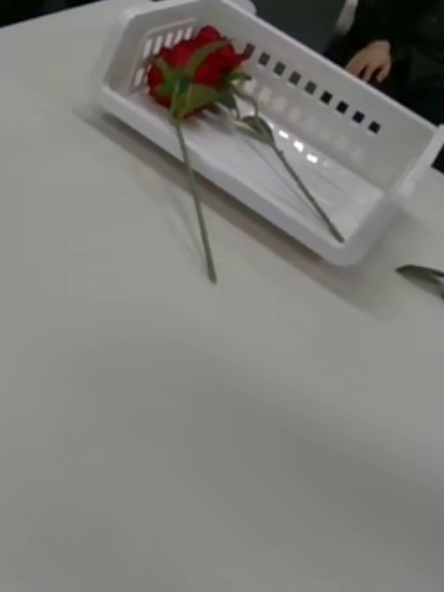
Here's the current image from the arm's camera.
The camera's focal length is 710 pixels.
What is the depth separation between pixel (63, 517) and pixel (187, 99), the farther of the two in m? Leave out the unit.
0.340
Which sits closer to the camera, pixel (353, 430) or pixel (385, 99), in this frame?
pixel (353, 430)
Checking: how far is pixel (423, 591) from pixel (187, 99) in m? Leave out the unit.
0.534
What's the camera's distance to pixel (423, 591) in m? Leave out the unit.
0.517
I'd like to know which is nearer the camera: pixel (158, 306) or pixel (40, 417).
pixel (40, 417)
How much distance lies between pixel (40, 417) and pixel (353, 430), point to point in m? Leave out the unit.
0.265
